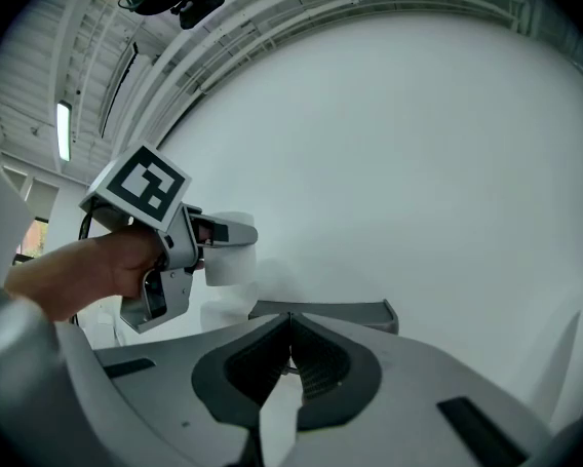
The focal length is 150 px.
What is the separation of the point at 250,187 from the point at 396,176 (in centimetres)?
32.2

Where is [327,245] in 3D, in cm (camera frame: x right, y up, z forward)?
(6.2, -2.1, 25.8)

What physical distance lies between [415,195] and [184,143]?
4.004ft

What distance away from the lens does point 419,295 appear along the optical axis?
17.8 cm

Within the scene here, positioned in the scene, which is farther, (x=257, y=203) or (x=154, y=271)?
(x=257, y=203)

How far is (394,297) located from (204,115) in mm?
1290

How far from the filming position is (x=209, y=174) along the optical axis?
50.8 cm

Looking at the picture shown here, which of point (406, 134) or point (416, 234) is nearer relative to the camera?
point (416, 234)

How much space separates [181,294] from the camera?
137 millimetres

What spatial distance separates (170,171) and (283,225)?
218 millimetres

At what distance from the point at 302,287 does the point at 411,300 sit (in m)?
0.174

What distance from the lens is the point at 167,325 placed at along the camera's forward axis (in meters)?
0.464

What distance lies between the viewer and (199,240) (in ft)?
0.517

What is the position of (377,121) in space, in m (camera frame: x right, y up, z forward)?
(0.180, 0.235, 0.260)

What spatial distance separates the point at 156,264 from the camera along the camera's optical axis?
0.124m

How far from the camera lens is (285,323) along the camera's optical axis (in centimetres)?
9.6

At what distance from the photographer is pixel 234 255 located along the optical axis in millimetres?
199

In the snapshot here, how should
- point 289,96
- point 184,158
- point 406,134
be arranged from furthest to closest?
point 184,158 → point 289,96 → point 406,134

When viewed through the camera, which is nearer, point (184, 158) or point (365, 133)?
point (365, 133)

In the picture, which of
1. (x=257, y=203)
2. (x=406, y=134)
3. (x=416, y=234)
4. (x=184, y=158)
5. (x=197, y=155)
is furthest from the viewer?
(x=184, y=158)

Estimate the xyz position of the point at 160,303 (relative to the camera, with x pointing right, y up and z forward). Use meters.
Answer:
(-0.132, -0.070, 0.120)

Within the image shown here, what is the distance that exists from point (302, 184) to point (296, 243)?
0.403ft

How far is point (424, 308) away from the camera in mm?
169
